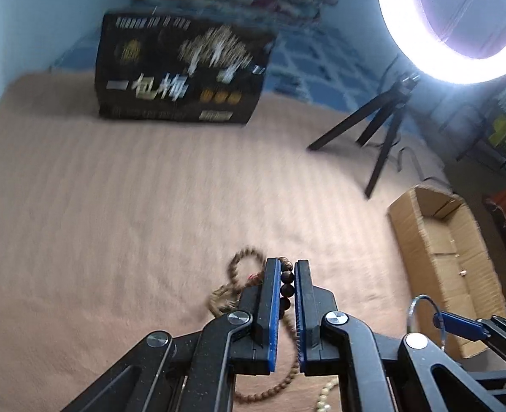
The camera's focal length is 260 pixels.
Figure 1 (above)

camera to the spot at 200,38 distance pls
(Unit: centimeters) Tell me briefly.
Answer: I'd estimate 27.5 cm.
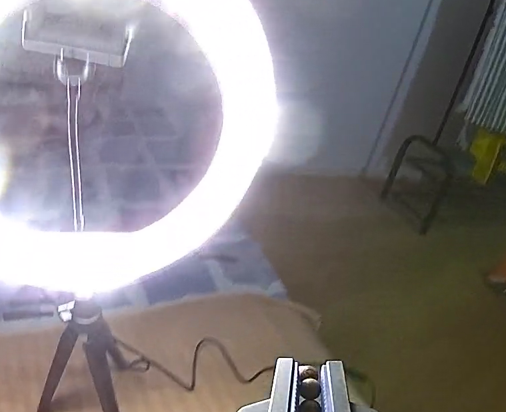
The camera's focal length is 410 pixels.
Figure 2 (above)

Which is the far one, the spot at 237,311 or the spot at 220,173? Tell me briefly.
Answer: The spot at 237,311 is the more distant one.
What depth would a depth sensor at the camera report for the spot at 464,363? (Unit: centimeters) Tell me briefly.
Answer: Roughly 106.3 cm from the viewpoint.
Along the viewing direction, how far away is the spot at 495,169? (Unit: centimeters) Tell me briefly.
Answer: About 185.8 cm from the camera.
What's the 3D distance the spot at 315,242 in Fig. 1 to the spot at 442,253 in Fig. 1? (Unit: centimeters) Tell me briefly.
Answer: 24.7 cm or so.
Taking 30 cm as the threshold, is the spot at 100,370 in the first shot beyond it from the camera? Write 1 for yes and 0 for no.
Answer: 0
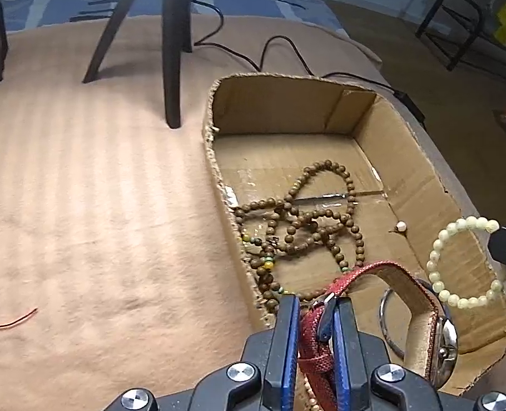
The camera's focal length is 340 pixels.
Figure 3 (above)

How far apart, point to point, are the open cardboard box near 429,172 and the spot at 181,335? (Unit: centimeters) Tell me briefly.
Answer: I get 23.0 cm.
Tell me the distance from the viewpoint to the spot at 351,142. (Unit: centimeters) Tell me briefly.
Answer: Around 33.5 cm.
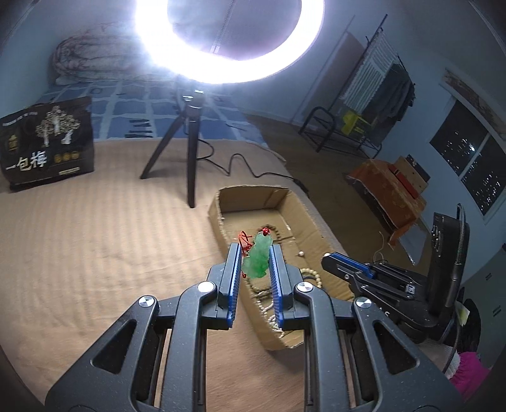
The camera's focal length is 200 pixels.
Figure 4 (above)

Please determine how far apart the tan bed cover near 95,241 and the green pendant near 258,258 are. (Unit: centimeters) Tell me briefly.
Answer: I get 26.3 cm.
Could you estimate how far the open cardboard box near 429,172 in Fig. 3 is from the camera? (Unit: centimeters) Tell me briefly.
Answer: About 26.0 cm.
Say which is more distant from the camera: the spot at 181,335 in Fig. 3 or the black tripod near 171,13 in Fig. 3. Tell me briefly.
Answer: The black tripod near 171,13 in Fig. 3, I'd say.
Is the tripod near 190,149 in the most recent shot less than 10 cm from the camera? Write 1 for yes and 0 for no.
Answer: 0
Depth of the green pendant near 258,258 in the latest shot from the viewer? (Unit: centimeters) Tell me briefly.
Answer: It's about 11.8 cm away.
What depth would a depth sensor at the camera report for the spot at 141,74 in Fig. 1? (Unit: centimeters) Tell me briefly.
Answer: I'd say 28.5 cm.
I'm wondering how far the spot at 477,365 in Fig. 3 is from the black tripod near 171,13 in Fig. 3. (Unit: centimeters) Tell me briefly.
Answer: Approximately 35.8 cm.
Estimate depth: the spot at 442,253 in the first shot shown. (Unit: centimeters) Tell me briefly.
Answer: Roughly 34.8 cm from the viewpoint.
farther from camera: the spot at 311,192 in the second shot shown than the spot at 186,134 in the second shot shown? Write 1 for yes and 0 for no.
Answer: 1
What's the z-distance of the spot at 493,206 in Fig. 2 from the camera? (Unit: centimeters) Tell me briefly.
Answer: It's roughly 235.2 cm from the lens.
